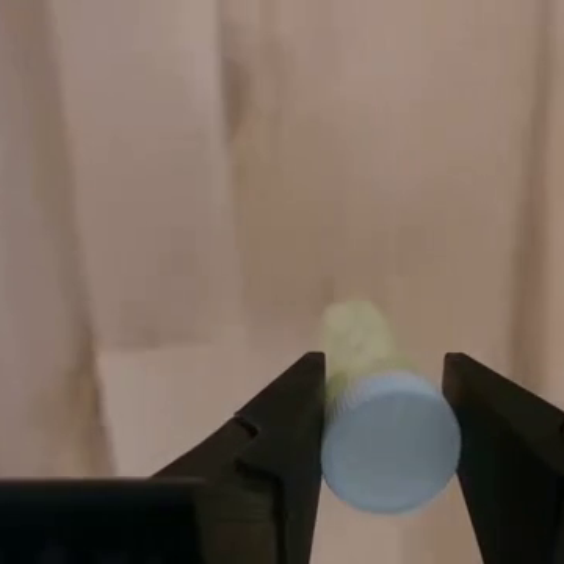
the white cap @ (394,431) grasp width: 23 millimeters
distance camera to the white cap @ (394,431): 84 millimeters
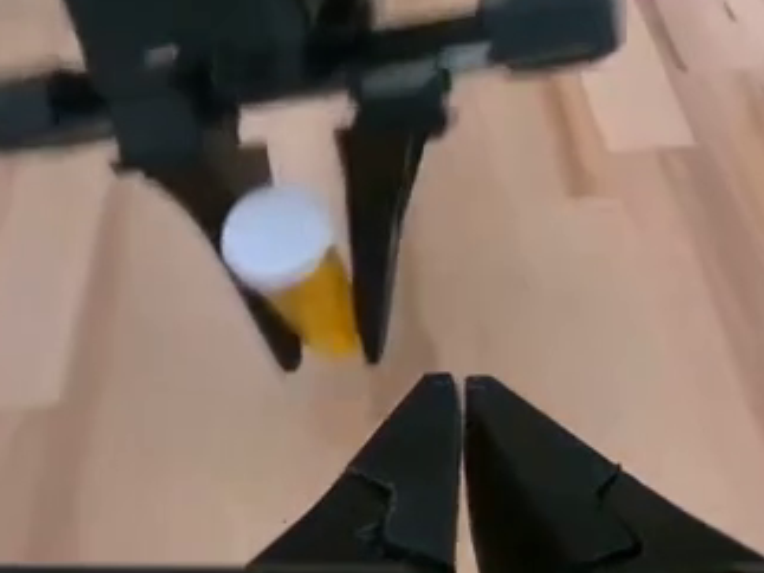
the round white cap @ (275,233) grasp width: 30 millimeters
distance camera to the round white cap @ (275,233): 208 millimeters
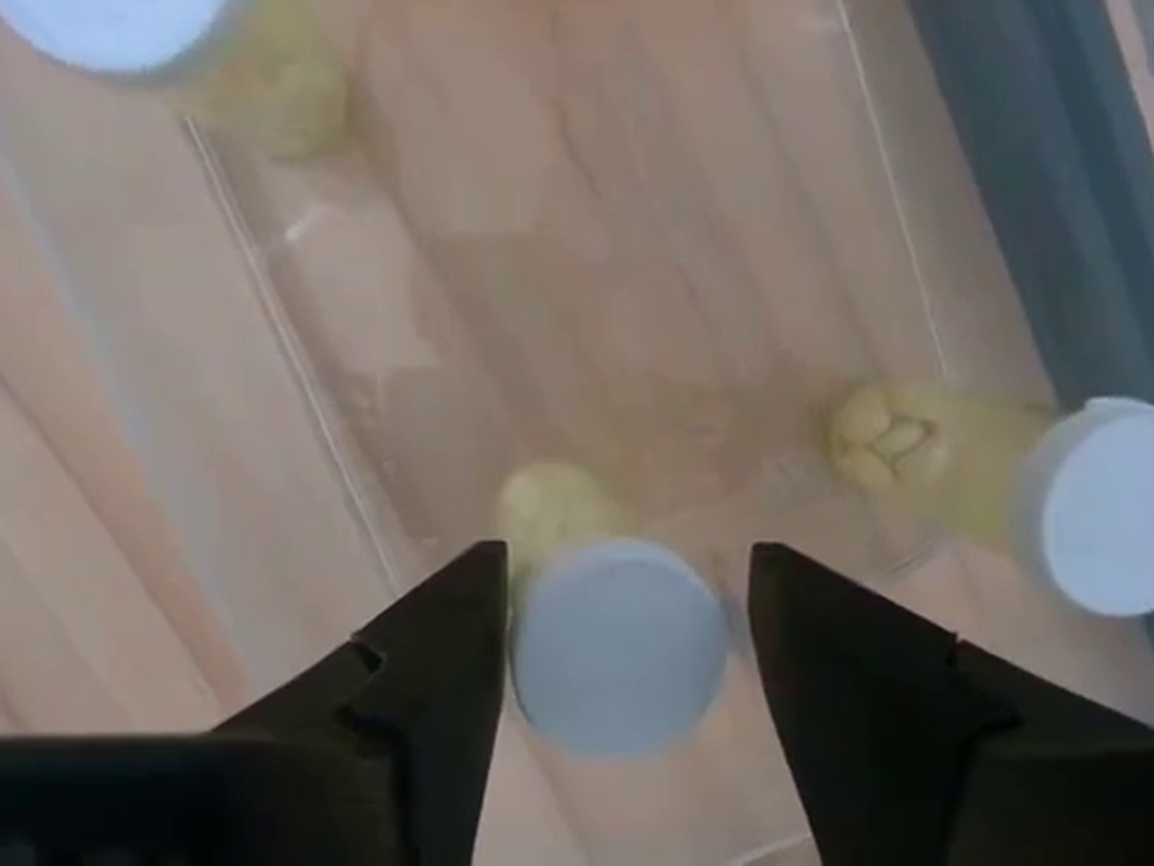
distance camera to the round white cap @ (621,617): 87 millimeters
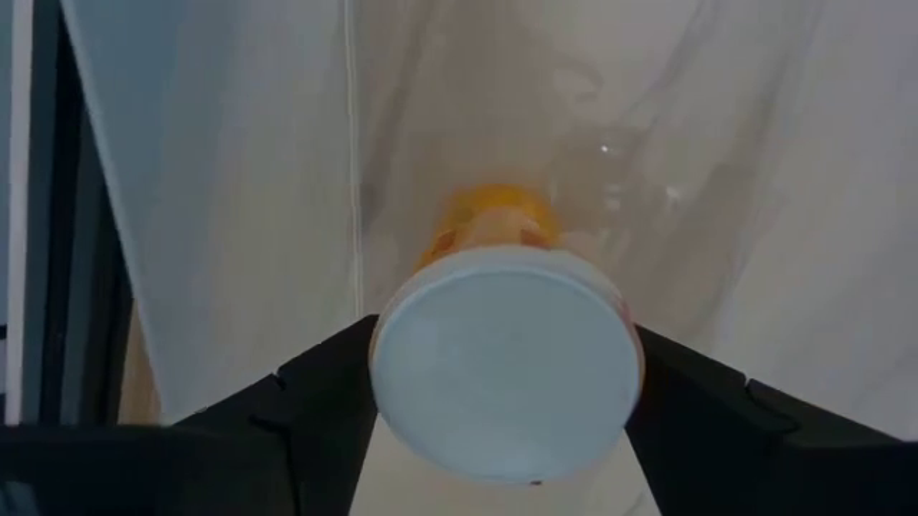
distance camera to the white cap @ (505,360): 77 millimeters
